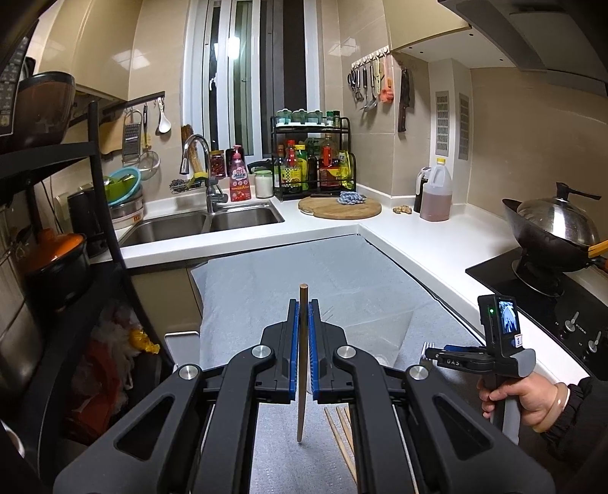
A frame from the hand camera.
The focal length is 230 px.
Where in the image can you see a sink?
(205, 224)
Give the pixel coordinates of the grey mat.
(266, 289)
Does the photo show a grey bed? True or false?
false
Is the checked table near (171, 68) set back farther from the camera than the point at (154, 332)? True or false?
The camera can't see the checked table from here.
